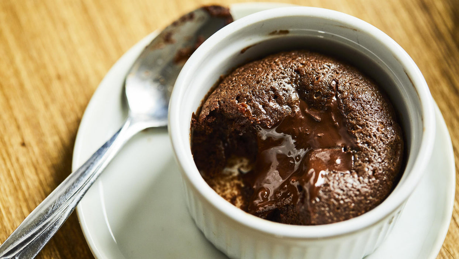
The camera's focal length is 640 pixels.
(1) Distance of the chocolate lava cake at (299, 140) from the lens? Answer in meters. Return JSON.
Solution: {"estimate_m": 0.217}
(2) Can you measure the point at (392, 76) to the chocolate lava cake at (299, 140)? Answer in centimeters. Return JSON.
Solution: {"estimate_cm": 3.9}
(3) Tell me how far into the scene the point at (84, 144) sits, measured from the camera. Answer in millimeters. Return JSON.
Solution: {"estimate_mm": 239}
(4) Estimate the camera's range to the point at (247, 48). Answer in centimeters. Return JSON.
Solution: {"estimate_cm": 22.9}
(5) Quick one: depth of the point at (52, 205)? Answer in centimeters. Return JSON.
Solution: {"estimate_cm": 21.7}
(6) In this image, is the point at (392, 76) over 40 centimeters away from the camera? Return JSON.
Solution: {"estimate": false}
